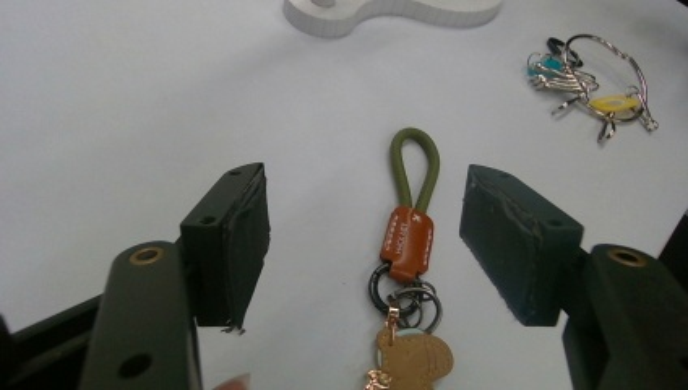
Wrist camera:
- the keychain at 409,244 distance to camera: 18.1 centimeters
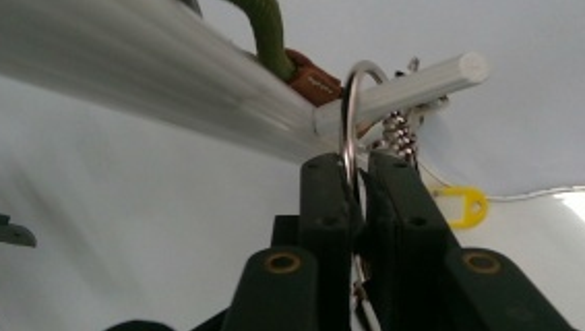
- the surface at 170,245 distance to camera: 30.4 centimeters
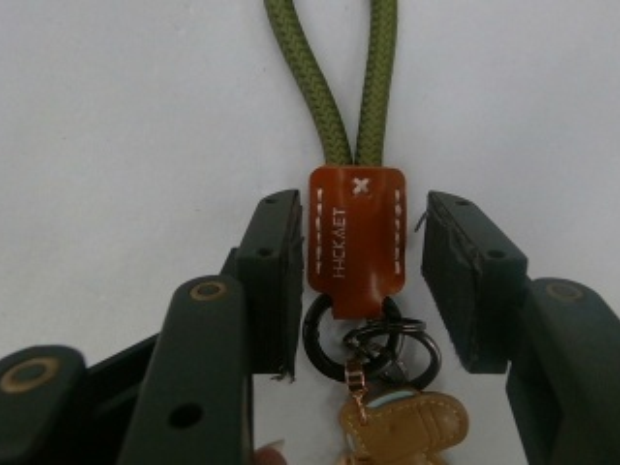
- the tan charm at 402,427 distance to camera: 11.4 centimeters
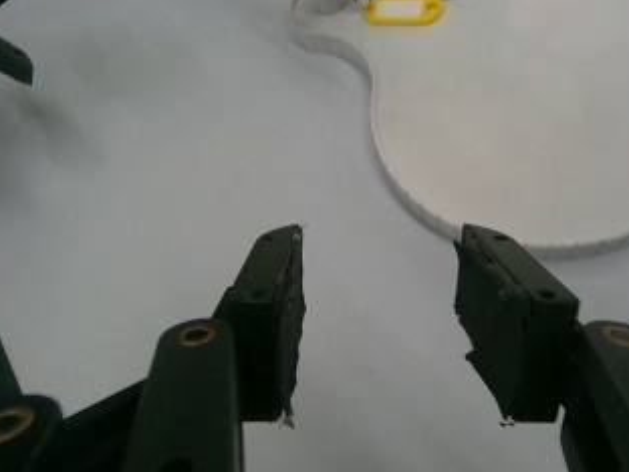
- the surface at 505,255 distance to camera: 8.5 centimeters
